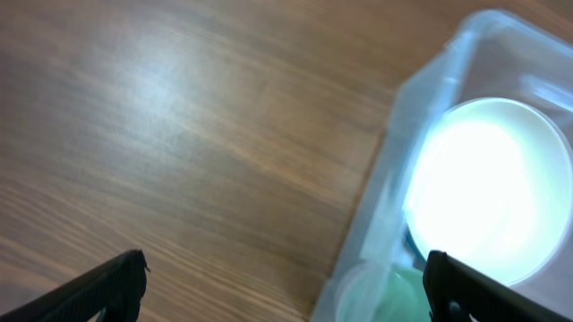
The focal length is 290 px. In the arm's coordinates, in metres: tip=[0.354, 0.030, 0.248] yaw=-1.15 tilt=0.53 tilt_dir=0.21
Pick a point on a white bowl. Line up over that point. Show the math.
White bowl: at (488, 204)
Going straight down, the gripper lands at: (260, 202)
Error right in the picture: about 0.282 m
Error up in the picture: about -0.002 m
Picture right, in the arm's axes = (cos(yaw), sin(yaw)) = (cos(-1.15), sin(-1.15)) = (0.408, -0.913)
Picture up, in the arm's axes = (-sin(yaw), cos(yaw)) = (0.913, 0.408)
Move = error right * picture right + error up * picture up = 0.282 * (0.408, -0.913) + (-0.002) * (0.913, 0.408) = (0.113, -0.258) m
Target = tip + move = (0.354, 0.030) + (0.113, -0.258) = (0.467, -0.228) m
Length of the move = sqrt(0.113^2 + (-0.258)^2) = 0.282 m
Lined up already (within 0.02 m)? 0.282 >= 0.02, so no
